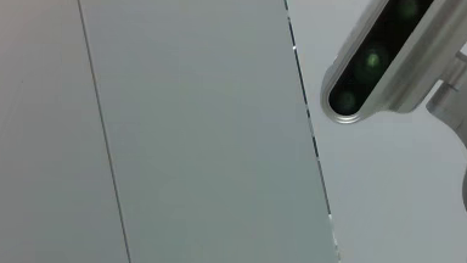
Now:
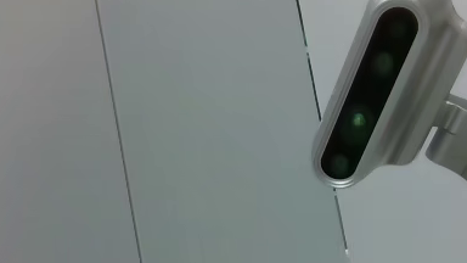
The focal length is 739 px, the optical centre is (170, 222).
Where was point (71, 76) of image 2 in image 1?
[47, 37]
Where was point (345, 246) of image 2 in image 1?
[327, 207]
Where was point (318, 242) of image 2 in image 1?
[300, 204]
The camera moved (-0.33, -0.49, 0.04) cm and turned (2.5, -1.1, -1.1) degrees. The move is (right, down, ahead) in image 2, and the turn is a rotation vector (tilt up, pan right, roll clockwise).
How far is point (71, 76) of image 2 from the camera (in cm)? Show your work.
In image 1: (47, 37)
Lens distortion: small
Corrected for the turn = (47, 37) rotated by (-2.5, 1.1, 1.1) degrees = (66, 69)
Parallax in y = 69 - 76 = -7 px, too small to triangulate
Depth ~ 60.2 cm
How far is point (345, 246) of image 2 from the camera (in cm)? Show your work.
In image 1: (327, 207)
Lens distortion: small
Corrected for the turn = (327, 207) rotated by (-2.5, 1.1, 1.1) degrees = (342, 242)
Parallax in y = 242 - 246 = -4 px, too small to triangulate
Depth ~ 95.2 cm
